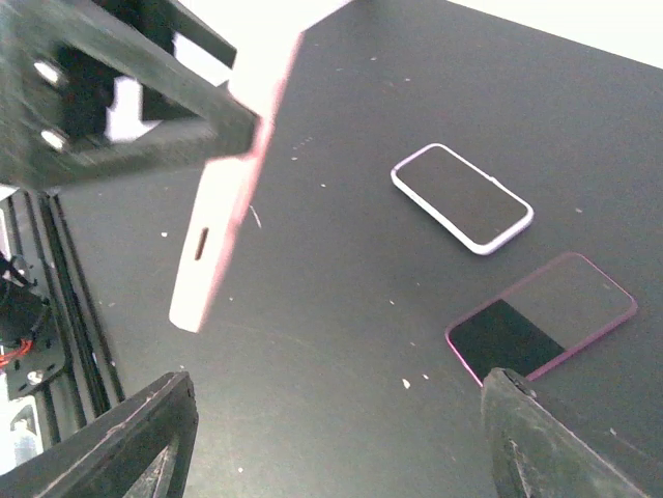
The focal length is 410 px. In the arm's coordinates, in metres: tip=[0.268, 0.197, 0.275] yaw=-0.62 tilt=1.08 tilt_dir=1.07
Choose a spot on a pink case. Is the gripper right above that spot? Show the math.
Pink case: pixel (546, 267)
Going straight down, the gripper lands at: (416, 489)
Offset right in the image: about 0.139 m
Offset up in the image: about 0.175 m
Image right, in the arm's axes = (cos(yaw), sin(yaw)) = (cos(-0.62), sin(-0.62)) = (0.814, -0.581)
Image up, in the arm's axes = (-sin(yaw), cos(yaw)) = (0.581, 0.814)
Move = offset right * image right + offset up * image up = 0.139 * (0.814, -0.581) + 0.175 * (0.581, 0.814) = (0.215, 0.062) m
Goal = tip + move = (0.268, 0.197) + (0.215, 0.062) = (0.483, 0.259) m
Distance to move = sqrt(0.215^2 + 0.062^2) = 0.224 m
Lined up (within 0.02 m)? 0.224 >= 0.02, so no
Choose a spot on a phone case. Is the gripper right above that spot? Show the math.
Phone case: pixel (482, 249)
Going straight down, the gripper lands at: (416, 489)
Offset right in the image: about 0.087 m
Offset up in the image: about 0.202 m
Image right, in the arm's axes = (cos(yaw), sin(yaw)) = (cos(-0.62), sin(-0.62)) = (0.814, -0.581)
Image up, in the arm's axes = (-sin(yaw), cos(yaw)) = (0.581, 0.814)
Move = offset right * image right + offset up * image up = 0.087 * (0.814, -0.581) + 0.202 * (0.581, 0.814) = (0.188, 0.114) m
Goal = tip + move = (0.268, 0.197) + (0.188, 0.114) = (0.456, 0.311) m
Distance to move = sqrt(0.188^2 + 0.114^2) = 0.220 m
Lined up (within 0.02 m)? 0.220 >= 0.02, so no
